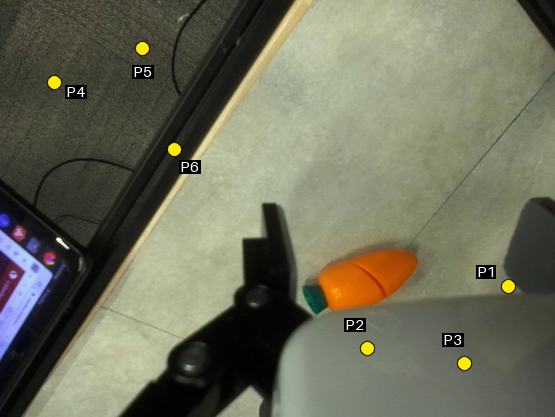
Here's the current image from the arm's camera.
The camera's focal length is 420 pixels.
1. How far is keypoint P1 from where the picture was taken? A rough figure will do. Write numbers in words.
three hundred sixty millimetres
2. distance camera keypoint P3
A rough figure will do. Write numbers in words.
seventy-two millimetres
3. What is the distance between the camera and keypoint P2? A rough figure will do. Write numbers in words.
seventy-five millimetres
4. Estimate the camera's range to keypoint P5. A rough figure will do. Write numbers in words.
nine hundred thirty millimetres
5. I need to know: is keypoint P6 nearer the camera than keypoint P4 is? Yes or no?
yes
